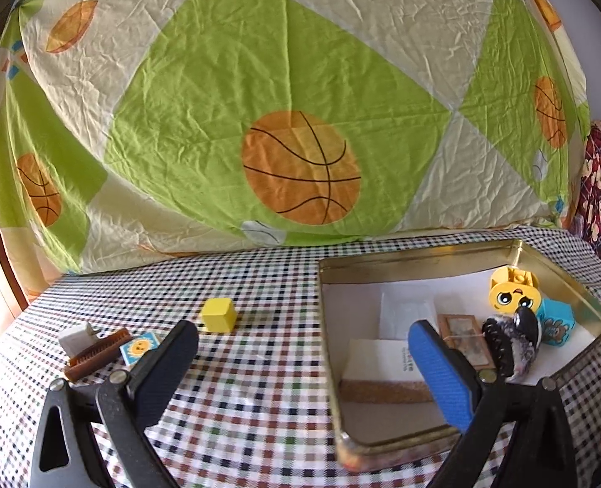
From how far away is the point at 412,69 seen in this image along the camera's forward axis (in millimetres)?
270

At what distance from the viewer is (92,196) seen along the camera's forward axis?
32.4 centimetres

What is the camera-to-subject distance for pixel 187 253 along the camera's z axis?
0.401 m

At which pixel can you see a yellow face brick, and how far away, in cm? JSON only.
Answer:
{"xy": [512, 293], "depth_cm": 18.3}

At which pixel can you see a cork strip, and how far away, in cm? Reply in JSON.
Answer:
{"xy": [384, 391], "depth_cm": 14.0}

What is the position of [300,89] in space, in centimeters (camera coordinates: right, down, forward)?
(0.0, -19.5, 28.0)

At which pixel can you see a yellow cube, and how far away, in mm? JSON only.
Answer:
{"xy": [218, 315], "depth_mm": 234}

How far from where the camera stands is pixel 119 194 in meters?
0.338

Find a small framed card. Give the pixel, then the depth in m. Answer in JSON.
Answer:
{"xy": [463, 336], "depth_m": 0.169}

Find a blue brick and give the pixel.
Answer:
(555, 326)

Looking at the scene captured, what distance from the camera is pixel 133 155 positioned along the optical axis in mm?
298

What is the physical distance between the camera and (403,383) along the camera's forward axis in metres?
0.135

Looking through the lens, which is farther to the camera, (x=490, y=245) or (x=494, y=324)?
(x=490, y=245)

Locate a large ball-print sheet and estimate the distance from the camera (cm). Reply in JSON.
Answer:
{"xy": [268, 111], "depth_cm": 28.8}

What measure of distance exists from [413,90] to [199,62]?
0.957ft

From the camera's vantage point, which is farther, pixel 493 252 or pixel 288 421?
pixel 493 252

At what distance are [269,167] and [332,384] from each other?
0.268 metres

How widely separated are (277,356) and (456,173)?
1.185 feet

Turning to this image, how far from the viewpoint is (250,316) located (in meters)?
0.264

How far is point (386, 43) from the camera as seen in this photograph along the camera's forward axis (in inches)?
10.02

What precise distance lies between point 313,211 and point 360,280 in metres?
0.122

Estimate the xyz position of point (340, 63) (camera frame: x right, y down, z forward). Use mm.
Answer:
(51, -235, 267)

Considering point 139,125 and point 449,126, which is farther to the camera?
point 449,126
